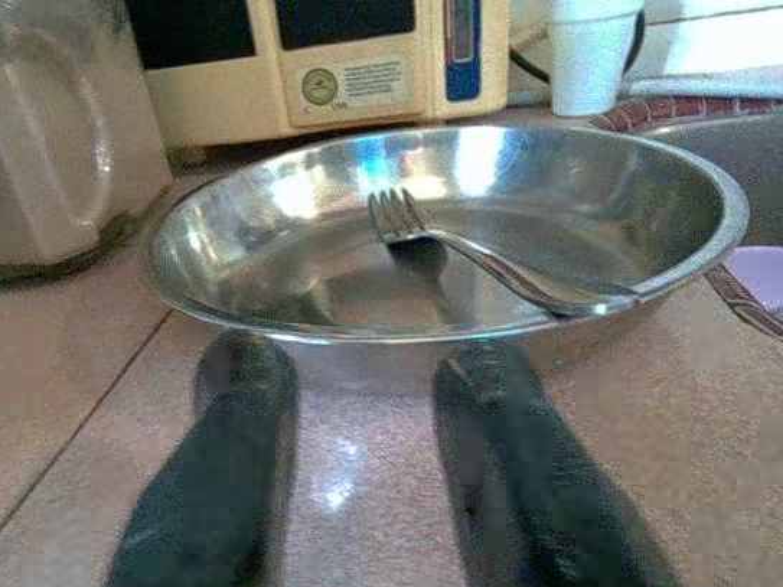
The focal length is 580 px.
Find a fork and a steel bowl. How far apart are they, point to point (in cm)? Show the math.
Fork: pixel (400, 212), depth ≈ 25.0 cm
Steel bowl: pixel (271, 251), depth ≈ 24.4 cm
Difference in the image plane ≈ 5.7 cm
Depth difference = 25.0 − 24.4 = 0.6 cm
Distance = √(difference in the image plane² + depth difference²) = √(5.7² + 0.6²) = 5.7 cm
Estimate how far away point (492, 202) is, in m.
0.248
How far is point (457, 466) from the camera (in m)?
0.092
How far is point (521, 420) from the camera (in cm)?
7.3
